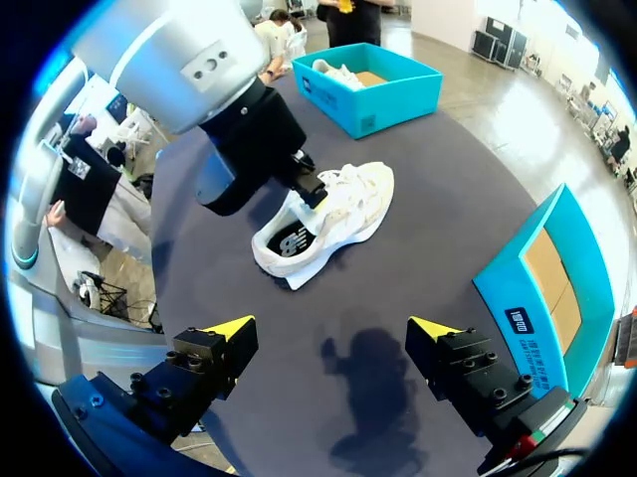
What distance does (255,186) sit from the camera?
6.71 inches

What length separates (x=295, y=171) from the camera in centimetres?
18.2

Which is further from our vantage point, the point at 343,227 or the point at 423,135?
the point at 423,135

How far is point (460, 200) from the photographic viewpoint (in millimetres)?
381

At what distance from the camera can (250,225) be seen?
41.9 cm

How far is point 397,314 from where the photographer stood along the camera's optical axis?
322 millimetres

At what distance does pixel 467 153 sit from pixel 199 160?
0.790 m

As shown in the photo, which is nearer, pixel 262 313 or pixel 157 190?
pixel 262 313

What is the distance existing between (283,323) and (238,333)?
0.895 ft

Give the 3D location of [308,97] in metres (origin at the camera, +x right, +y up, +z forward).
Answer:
(-0.080, 0.477, 0.557)

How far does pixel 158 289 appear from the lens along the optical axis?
39.4cm

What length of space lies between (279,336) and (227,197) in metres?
0.265

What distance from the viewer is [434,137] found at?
453 millimetres

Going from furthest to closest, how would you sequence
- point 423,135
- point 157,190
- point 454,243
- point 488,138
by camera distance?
point 488,138 > point 157,190 > point 423,135 > point 454,243

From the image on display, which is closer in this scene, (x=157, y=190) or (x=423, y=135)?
(x=423, y=135)

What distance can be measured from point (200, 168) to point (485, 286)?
77.4 centimetres

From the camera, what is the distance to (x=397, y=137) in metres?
0.461

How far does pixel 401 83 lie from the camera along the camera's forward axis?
1.171 feet

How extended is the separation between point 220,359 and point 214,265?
390 mm

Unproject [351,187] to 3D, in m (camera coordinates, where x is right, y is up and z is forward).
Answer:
(0.028, 0.085, 0.301)

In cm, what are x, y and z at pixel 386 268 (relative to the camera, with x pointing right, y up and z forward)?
(9.3, -4.2, 35.2)

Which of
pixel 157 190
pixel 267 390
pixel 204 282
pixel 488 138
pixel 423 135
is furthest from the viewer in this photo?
pixel 488 138

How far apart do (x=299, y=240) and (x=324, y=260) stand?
0.055m
